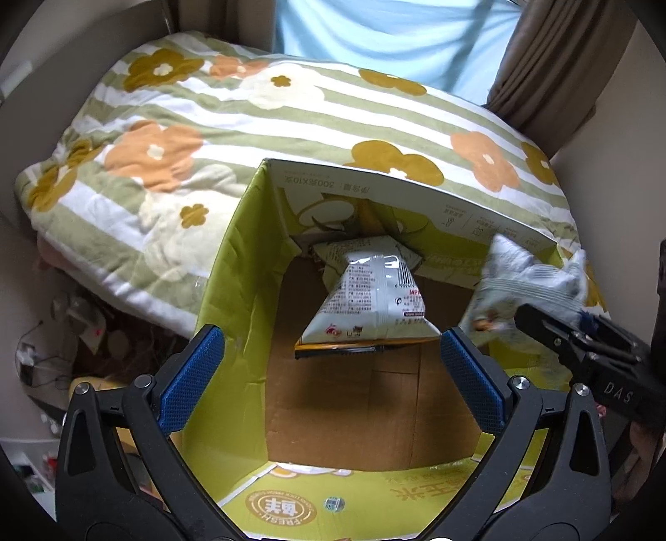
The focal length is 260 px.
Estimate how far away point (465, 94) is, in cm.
104.2
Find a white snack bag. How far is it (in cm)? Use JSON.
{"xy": [373, 308], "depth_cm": 18.6}
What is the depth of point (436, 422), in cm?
21.5
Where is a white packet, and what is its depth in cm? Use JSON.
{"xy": [514, 279], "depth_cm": 16.5}
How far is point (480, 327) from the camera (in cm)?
18.7
